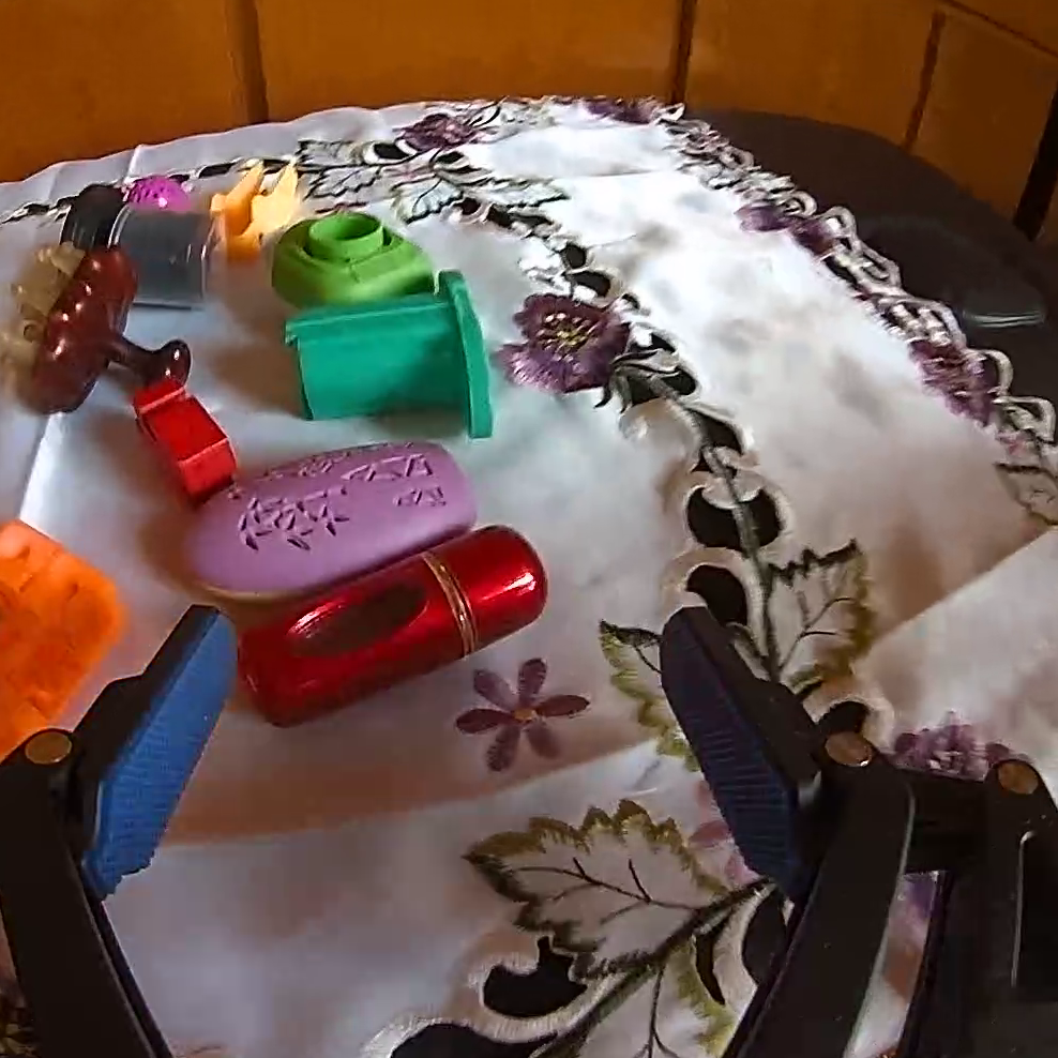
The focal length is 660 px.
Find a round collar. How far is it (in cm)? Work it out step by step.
Position in the image: (349, 258)
Edge pixels: (271, 271), (418, 247)
Size in pixels = √((418 - 271)² + (271 - 247)²) = 149 px
Real size ≈ 5.6 cm
Depth = focal length × real size / size in pixels = 660 × 5.6 / 149 = 24.8 cm
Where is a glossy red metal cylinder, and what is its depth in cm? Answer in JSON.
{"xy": [392, 638], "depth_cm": 13.4}
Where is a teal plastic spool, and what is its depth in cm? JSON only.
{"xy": [387, 360], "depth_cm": 20.0}
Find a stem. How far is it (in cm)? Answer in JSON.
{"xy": [76, 333], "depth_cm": 18.5}
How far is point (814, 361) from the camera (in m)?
0.237
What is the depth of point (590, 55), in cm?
50.5
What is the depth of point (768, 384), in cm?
22.7
